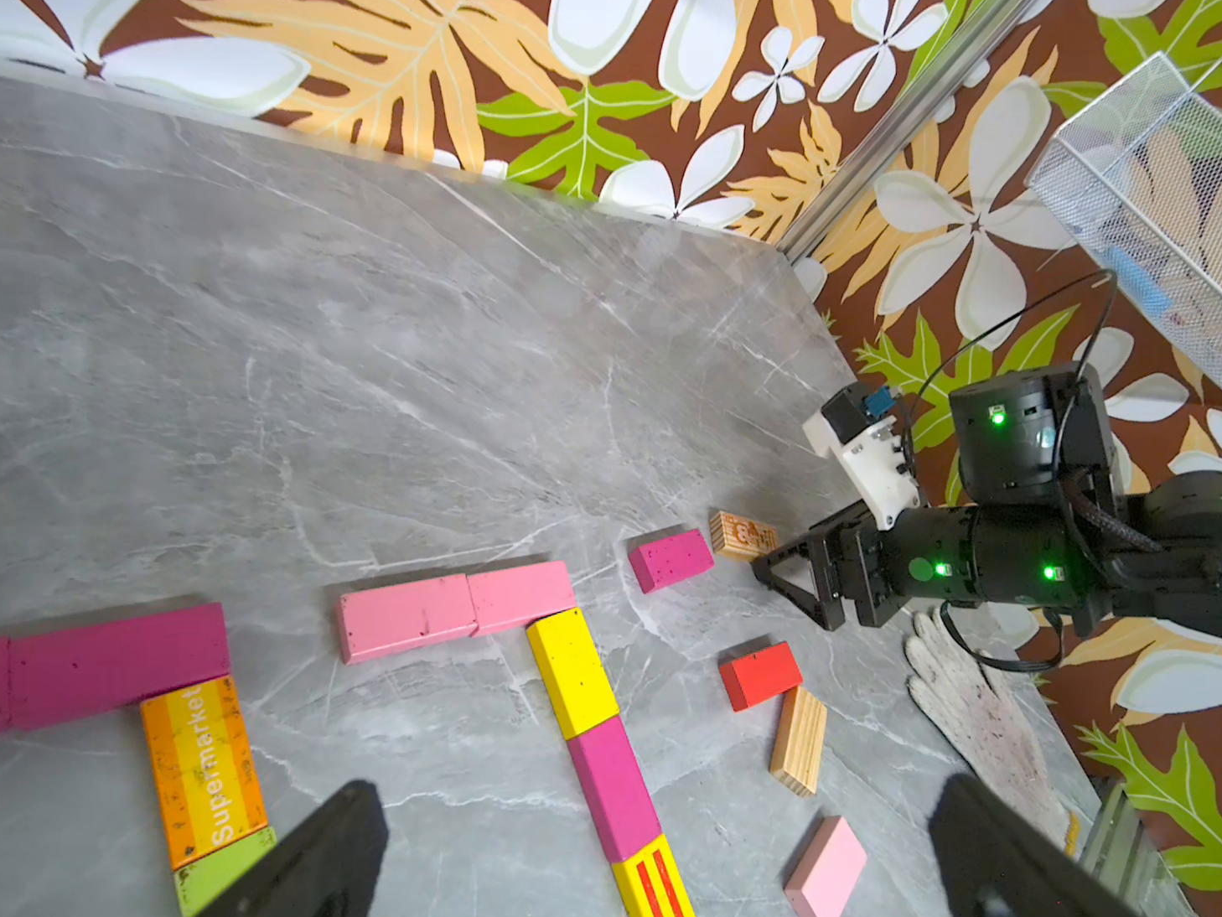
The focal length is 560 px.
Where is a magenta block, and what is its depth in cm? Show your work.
Pixel: (81, 672)
Edge pixels: (109, 622), (124, 705)
Size in the image = √((124 − 109)² + (705 − 622)²) = 84 px
Real size ≈ 3.0 cm
Distance from the camera = focal length × real size ÷ size in the image = 560 × 3.0 ÷ 84 = 20.0 cm
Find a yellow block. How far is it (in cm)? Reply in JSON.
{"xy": [561, 640], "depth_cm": 31.5}
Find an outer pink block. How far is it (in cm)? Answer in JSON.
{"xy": [824, 878], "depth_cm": 34.2}
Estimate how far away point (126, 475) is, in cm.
25.0
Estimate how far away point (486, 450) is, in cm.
36.2
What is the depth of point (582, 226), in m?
0.538
